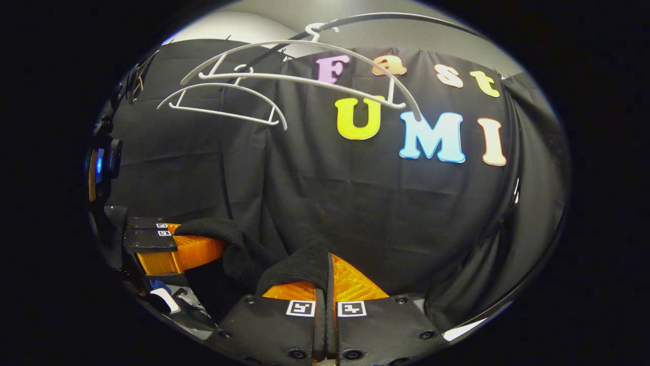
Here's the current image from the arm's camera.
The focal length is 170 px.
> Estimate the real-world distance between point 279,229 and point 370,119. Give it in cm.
About 99.3 centimetres.
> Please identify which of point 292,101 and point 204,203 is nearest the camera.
Point 204,203.
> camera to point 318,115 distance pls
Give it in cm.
About 95.7 centimetres.
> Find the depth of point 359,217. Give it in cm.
About 85.5 centimetres.
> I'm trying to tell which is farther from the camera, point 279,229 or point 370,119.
Point 279,229.
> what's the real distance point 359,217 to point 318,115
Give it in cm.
About 75.2 centimetres.
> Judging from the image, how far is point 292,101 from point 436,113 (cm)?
About 96.2 centimetres.
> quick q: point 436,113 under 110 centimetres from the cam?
Yep.
